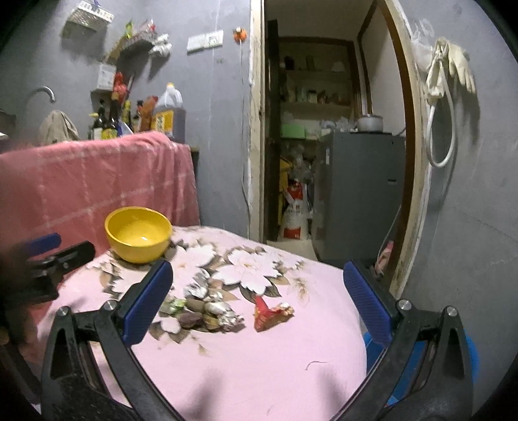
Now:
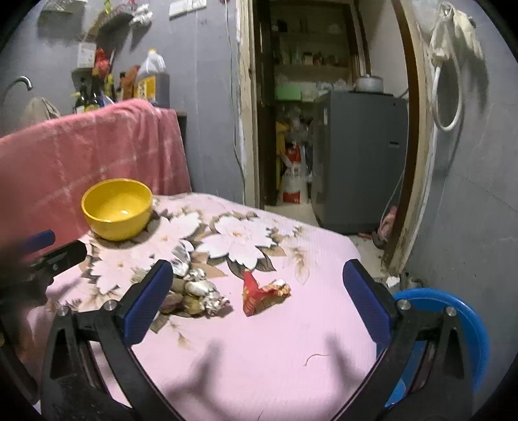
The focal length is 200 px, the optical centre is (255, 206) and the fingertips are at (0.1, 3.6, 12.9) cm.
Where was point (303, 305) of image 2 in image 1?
[305, 323]
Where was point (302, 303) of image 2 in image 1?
[304, 322]
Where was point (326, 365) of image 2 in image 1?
[324, 371]
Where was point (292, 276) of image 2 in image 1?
[295, 301]
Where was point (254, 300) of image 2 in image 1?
[265, 318]
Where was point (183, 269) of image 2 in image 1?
[202, 292]
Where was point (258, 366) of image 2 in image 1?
[267, 370]
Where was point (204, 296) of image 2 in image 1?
[221, 315]
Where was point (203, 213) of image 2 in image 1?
[217, 246]
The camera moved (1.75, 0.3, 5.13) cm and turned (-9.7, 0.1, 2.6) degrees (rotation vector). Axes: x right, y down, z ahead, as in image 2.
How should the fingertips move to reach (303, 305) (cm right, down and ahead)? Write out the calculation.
Match in image 1: (305, 323)
Lens distortion: too large to triangulate
Depth by eye ≈ 19.6 cm
Right of the camera ≈ 5.3 cm
Down from the camera ≈ 10.9 cm
From the fingertips = (right, down, depth) − fingertips = (5.3, 10.9, 19.6) − (0.1, 3.6, 12.9) = (5.2, 7.3, 6.7) cm
Is that point where the fingertips would close? no
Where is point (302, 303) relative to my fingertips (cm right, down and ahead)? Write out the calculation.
Match in image 1: (304, 322)
Lens distortion: too large to triangulate
Depth by eye ≈ 19.8 cm
Right of the camera ≈ 5.2 cm
Down from the camera ≈ 10.8 cm
From the fingertips = (right, down, depth) − fingertips = (5.2, 10.8, 19.8) − (0.1, 3.6, 12.9) = (5.1, 7.2, 6.9) cm
Is that point where the fingertips would close? no
